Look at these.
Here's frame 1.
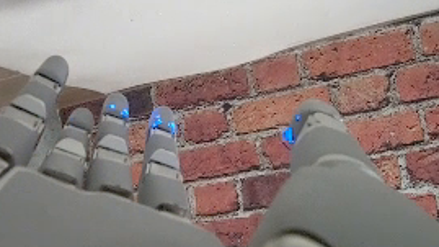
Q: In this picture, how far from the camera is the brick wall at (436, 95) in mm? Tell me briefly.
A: 730 mm.
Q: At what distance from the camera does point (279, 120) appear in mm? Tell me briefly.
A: Approximately 744 mm.
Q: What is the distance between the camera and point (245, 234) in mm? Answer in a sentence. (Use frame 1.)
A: It's 751 mm away.
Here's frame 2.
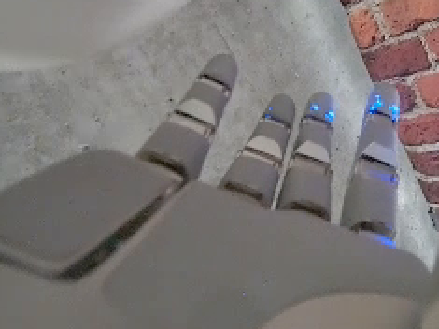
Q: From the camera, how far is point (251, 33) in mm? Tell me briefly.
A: Estimated at 613 mm.
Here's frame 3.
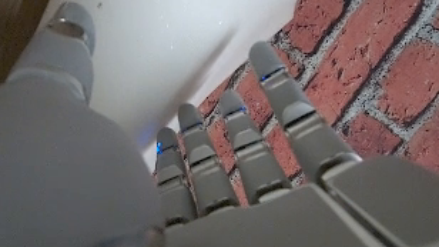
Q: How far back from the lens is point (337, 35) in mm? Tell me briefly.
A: Maybe 414 mm.
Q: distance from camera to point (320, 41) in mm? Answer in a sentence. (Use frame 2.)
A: It's roughly 713 mm from the lens.
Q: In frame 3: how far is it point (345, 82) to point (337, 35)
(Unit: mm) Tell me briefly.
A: Estimated: 54 mm.
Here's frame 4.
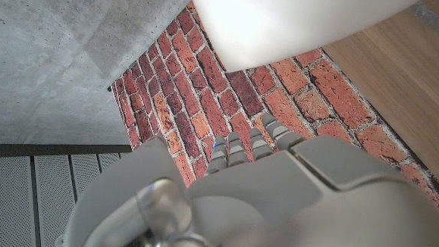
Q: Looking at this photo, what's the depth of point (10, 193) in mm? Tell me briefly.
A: About 853 mm from the camera.
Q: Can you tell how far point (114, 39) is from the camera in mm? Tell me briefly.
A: Somewhere near 771 mm.
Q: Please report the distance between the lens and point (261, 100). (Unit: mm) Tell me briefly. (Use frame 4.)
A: 554 mm, roughly.
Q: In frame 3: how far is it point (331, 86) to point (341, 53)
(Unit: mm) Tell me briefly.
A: roughly 37 mm
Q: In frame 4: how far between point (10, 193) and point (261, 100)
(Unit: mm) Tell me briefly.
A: About 1358 mm apart.
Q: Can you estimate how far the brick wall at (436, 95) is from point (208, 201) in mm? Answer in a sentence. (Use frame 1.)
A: My estimate is 446 mm.
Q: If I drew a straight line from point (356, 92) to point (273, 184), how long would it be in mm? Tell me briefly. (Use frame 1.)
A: approx 220 mm
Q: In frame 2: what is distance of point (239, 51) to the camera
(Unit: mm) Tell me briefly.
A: 597 mm, roughly.
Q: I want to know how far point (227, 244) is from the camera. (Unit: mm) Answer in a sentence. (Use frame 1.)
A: It's 753 mm away.
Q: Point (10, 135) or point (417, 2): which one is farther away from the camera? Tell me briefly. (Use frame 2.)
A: Point (417, 2), by depth.
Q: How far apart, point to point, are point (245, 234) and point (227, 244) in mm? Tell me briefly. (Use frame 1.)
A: Looks like 40 mm.
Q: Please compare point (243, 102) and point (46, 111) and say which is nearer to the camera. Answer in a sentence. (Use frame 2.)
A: Point (46, 111) is nearer.
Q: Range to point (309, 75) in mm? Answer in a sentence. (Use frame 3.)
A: It's about 423 mm away.
